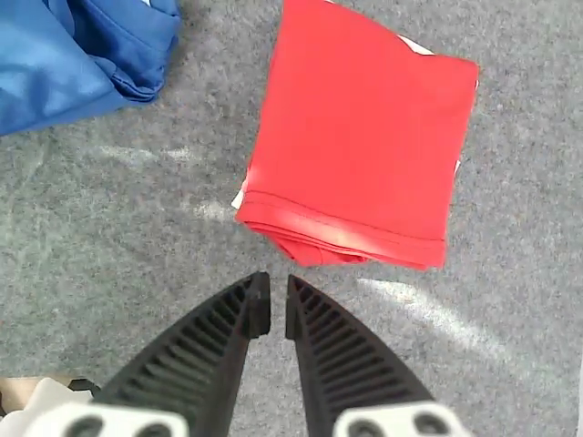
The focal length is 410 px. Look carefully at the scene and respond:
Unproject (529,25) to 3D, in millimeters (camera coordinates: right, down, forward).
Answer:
(206, -175, 369)

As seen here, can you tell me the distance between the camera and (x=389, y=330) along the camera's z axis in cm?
33.8

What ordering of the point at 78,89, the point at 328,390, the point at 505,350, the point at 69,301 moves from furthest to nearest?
the point at 505,350, the point at 69,301, the point at 78,89, the point at 328,390

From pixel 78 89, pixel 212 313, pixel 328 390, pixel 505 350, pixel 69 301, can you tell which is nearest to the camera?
pixel 328 390

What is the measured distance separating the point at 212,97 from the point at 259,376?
202mm

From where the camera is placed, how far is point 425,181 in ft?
0.904

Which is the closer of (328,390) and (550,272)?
(328,390)

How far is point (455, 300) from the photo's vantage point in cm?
35.9

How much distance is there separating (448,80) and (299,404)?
26.0 cm

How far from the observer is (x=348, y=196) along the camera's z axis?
0.853 ft

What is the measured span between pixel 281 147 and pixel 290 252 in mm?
68

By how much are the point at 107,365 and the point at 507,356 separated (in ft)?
1.112

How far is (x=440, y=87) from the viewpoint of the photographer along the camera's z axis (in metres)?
0.278

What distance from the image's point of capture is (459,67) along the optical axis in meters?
0.283

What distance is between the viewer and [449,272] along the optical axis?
1.166 ft

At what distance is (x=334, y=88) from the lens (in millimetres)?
261

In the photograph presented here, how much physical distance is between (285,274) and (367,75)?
0.493 feet

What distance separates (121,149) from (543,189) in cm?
36.2

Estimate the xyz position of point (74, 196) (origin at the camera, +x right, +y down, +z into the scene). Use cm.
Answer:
(-14.0, -1.4, 25.5)

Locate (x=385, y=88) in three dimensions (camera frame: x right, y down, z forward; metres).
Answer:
(0.056, -0.086, 0.271)

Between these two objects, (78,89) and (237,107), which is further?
(237,107)

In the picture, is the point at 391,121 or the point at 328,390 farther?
the point at 391,121

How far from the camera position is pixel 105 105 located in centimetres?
23.9
